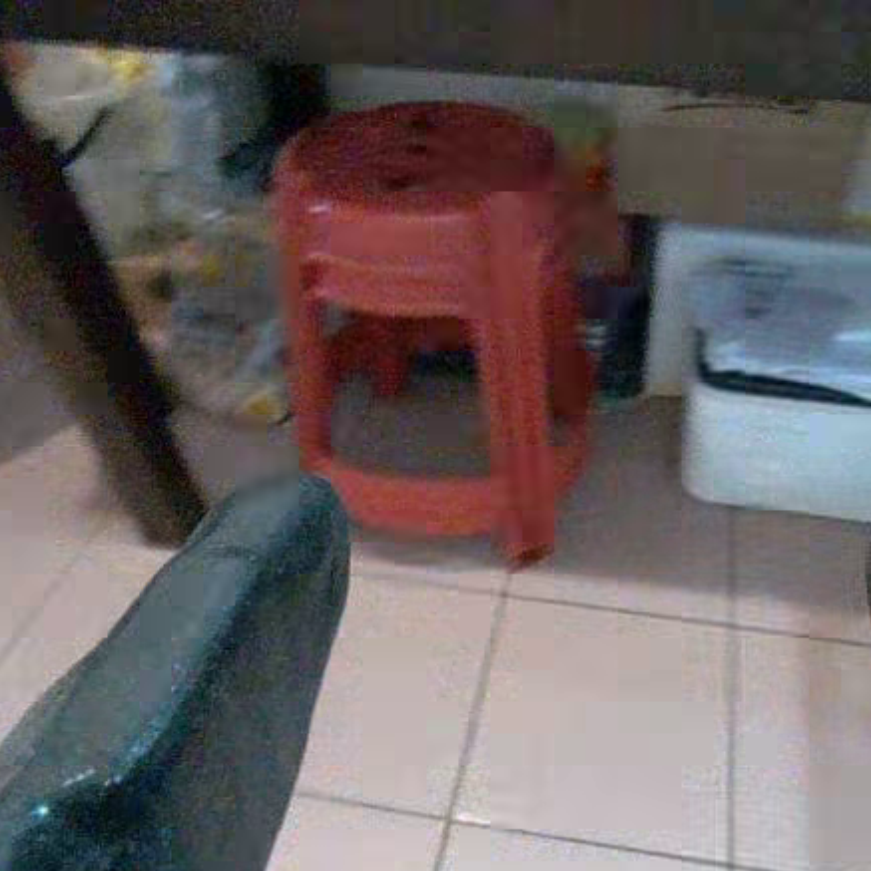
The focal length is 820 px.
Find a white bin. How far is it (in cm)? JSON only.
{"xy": [824, 409], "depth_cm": 95.6}
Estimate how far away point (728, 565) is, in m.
1.046
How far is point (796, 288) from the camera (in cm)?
102.0
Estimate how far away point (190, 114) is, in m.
1.114
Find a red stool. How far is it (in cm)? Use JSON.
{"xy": [437, 301], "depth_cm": 80.2}
